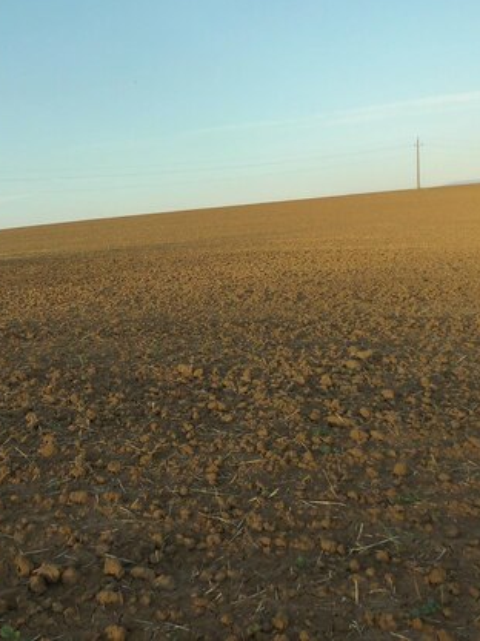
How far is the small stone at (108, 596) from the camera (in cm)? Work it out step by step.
Opposite edges: (96, 599), (123, 595)
Actual span: about 13.4 cm
Apparent span = sqrt((123 - 96)^2 + (599 - 595)^2) = 27 px
Focal length: about 650 px
Distance = focal length * actual span / apparent span = 650 * 13.4 / 27 = 322.6 cm
